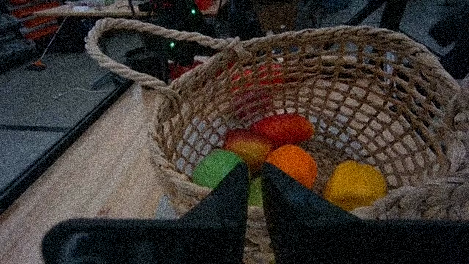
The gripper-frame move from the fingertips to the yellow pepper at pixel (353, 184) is 13.3 cm to the right, 10.1 cm down and 15.7 cm forward.
